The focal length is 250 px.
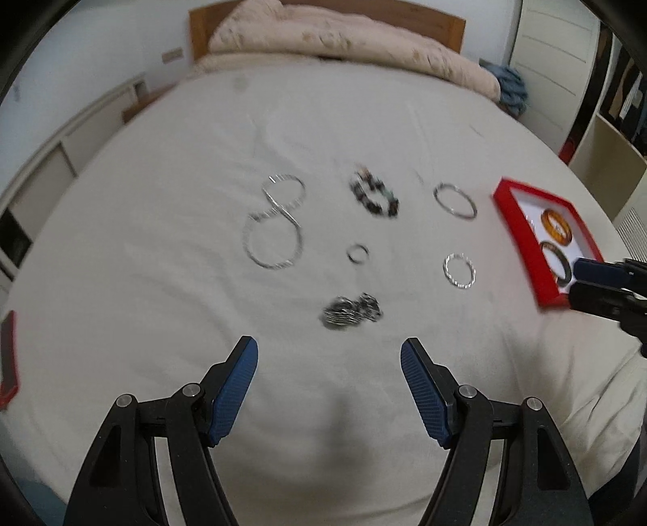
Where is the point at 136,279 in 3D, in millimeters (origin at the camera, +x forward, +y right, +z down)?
(203, -200, 4)

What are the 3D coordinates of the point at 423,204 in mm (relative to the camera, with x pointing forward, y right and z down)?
(279, 116, -87)

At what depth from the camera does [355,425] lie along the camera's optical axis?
0.491ft

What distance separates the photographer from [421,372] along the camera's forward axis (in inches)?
3.35

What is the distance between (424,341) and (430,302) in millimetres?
37

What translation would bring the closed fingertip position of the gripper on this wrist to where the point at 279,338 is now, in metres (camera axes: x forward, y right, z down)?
(0.052, -0.037, 0.012)

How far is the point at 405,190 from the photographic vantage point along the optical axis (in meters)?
0.29

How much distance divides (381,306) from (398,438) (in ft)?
0.35

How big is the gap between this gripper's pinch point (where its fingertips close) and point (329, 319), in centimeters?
6.3

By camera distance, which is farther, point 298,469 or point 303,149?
point 303,149

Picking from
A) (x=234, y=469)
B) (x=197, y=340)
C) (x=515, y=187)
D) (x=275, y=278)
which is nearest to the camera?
(x=234, y=469)

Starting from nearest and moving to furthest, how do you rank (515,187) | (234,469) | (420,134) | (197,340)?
(234,469)
(197,340)
(515,187)
(420,134)

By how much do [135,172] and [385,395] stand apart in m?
0.51

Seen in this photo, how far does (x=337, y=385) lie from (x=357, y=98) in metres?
0.64

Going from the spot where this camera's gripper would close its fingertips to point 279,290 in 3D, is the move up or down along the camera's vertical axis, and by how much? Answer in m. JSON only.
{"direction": "up", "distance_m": 0.022}

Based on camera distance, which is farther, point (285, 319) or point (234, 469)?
point (285, 319)

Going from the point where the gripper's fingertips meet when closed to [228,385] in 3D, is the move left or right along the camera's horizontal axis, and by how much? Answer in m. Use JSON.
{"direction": "left", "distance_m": 0.034}

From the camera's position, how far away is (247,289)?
0.673 ft

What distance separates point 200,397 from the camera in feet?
0.22

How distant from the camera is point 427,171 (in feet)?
1.06

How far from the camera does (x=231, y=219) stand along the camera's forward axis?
250mm

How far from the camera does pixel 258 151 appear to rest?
1.103ft

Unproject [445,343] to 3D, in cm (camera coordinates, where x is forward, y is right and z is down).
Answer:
(18.4, 9.6, 5.5)

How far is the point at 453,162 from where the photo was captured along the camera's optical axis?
35.4cm

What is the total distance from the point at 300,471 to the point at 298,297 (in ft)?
0.44

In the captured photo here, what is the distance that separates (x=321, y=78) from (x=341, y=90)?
7.39 inches
